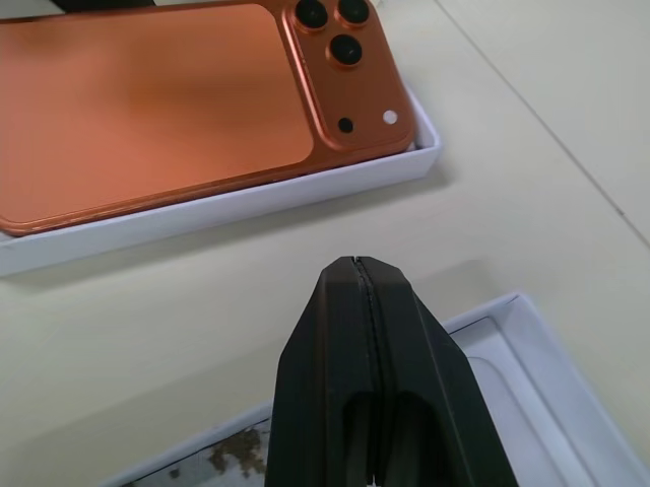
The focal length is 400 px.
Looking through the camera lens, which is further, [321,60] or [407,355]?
[321,60]

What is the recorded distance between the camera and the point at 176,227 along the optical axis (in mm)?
174

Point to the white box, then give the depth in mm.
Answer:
[235,203], 175 mm

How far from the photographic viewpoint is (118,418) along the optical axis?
145mm

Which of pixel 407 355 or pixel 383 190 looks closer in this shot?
pixel 407 355

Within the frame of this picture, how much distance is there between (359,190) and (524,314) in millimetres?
94

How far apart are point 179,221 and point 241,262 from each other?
0.032 m

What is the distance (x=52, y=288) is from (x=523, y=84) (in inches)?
11.57

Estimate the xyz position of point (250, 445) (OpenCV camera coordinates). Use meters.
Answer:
(-0.025, 0.072, 0.141)

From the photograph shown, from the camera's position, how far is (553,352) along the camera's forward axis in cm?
16.2

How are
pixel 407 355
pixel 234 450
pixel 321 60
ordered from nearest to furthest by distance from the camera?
pixel 407 355, pixel 234 450, pixel 321 60

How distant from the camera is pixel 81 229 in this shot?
0.505 feet

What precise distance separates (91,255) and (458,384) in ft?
0.531

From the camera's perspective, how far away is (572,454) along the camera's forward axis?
0.510 ft

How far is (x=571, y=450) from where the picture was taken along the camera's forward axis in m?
0.156

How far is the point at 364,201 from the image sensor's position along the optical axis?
204 mm

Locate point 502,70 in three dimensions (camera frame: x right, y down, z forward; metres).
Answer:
(0.123, -0.117, 0.268)

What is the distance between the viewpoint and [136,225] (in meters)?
0.164
